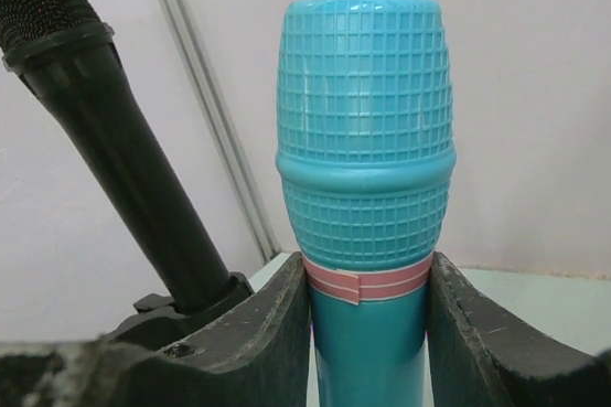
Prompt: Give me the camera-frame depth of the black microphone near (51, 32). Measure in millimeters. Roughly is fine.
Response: 212 millimeters

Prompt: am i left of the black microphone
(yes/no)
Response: no

